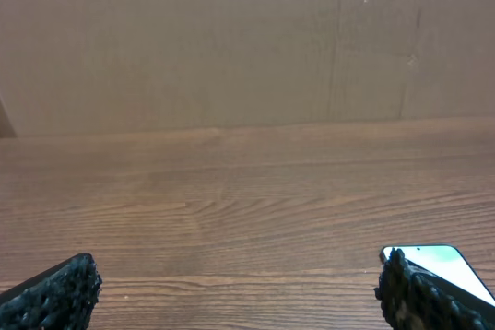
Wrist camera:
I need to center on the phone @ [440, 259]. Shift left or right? right
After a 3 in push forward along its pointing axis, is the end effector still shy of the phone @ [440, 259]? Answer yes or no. Yes.
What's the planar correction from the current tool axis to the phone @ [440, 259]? Right 7.5 in, then down 5.4 in.
